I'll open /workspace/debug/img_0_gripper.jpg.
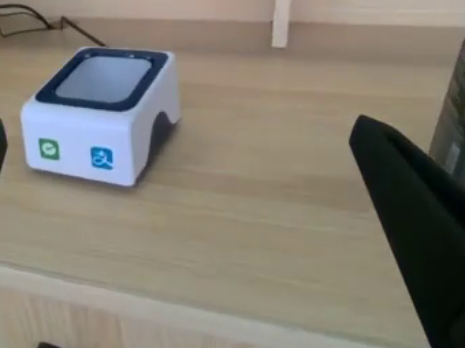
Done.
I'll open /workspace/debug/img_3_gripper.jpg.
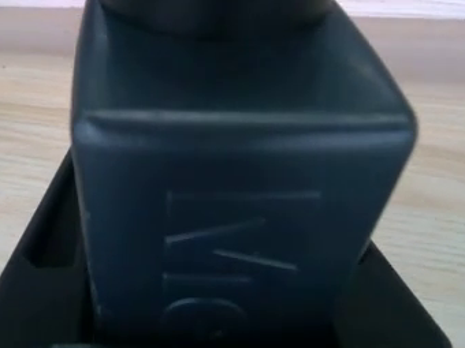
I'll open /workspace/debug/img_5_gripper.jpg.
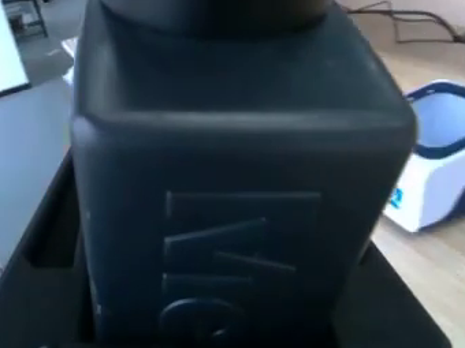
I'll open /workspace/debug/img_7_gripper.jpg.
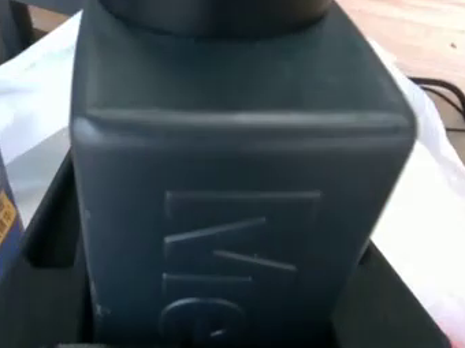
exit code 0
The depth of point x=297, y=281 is 6.5 centimetres.
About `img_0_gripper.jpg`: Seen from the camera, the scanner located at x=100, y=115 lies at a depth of 30.7 centimetres.
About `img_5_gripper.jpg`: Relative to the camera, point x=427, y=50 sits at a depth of 66.3 centimetres.
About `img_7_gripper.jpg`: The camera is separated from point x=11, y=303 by 6.9 centimetres.
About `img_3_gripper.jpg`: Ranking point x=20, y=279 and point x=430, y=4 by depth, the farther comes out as point x=430, y=4.
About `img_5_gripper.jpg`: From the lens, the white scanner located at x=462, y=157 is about 32.8 centimetres away.
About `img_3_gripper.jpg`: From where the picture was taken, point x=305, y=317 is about 7.3 centimetres away.
